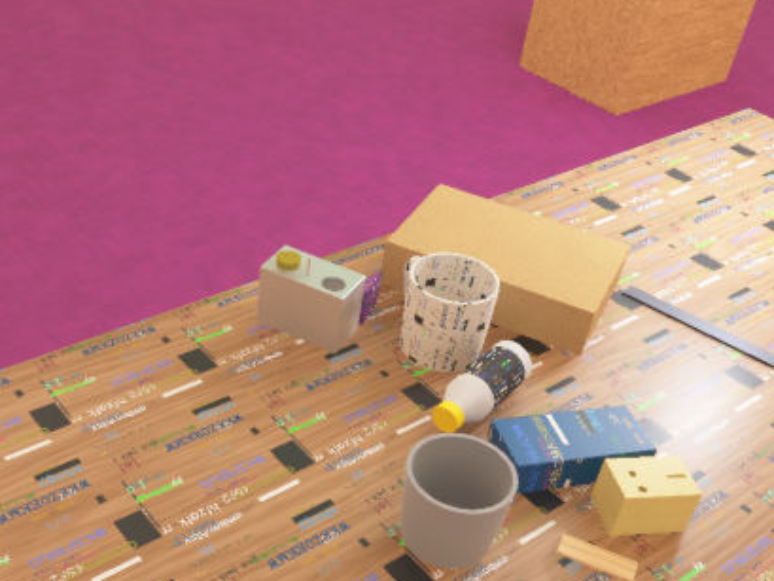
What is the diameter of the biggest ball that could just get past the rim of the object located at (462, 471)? 8.9 centimeters
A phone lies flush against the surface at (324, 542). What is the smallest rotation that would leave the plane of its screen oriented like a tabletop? 0 degrees
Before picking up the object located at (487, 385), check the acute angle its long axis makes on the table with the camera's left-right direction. 54 degrees
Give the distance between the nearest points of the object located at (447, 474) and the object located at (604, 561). 5.9 centimeters
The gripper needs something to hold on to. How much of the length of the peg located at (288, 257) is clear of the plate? 0.9 centimeters
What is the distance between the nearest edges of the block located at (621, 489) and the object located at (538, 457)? 1.4 centimeters
